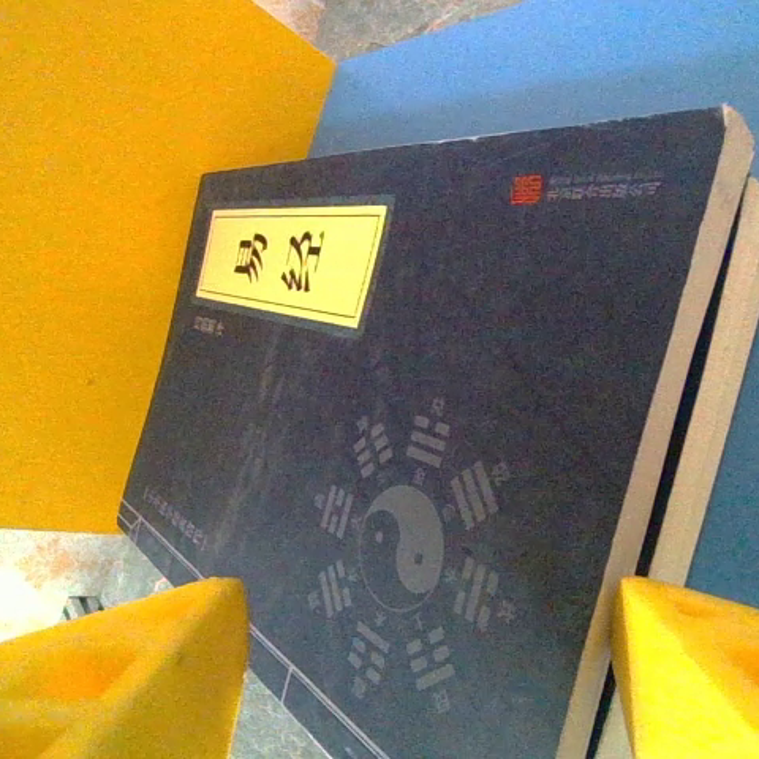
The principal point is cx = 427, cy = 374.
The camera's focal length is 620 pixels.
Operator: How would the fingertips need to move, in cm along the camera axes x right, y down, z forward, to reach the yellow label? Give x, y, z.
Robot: [-3.9, -6.7, 7.9]
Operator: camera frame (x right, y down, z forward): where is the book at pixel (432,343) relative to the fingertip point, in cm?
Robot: [0.1, -4.1, 3.5]
